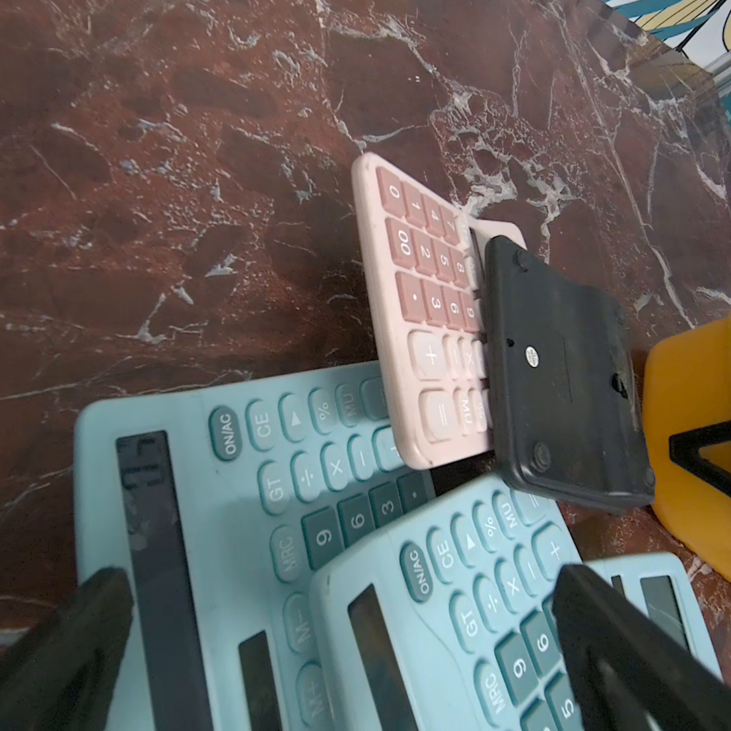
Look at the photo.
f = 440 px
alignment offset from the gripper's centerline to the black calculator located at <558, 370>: 10.8 centimeters right, 2.6 centimeters down.
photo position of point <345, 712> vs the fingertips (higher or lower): Lower.
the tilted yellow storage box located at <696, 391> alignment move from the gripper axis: 22.7 centimeters right, 7.0 centimeters down.
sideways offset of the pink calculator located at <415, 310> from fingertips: 2.8 centimeters right.
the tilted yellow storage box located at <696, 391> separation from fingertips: 29.4 centimeters.
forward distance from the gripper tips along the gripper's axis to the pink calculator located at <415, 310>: 9.4 centimeters.
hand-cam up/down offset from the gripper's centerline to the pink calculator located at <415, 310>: 1.9 centimeters up.
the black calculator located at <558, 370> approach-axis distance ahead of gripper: 12.6 centimeters.
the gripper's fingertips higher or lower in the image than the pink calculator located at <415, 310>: Lower.
